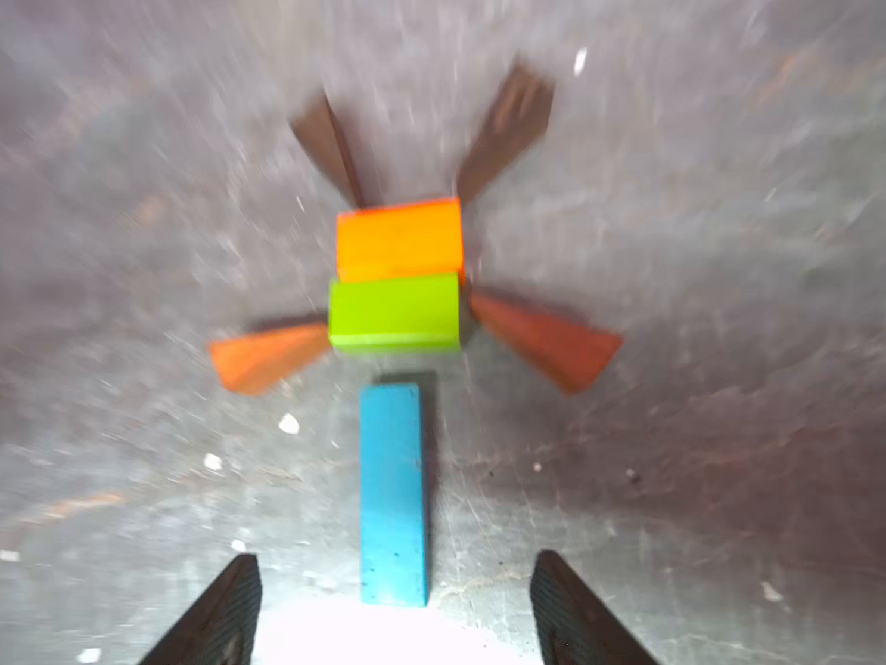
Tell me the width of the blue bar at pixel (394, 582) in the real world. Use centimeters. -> 2.9
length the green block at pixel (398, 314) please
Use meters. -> 0.061
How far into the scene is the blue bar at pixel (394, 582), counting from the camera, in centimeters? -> 17.7
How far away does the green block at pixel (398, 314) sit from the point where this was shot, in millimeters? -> 185
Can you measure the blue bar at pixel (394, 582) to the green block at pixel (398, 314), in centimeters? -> 11.1
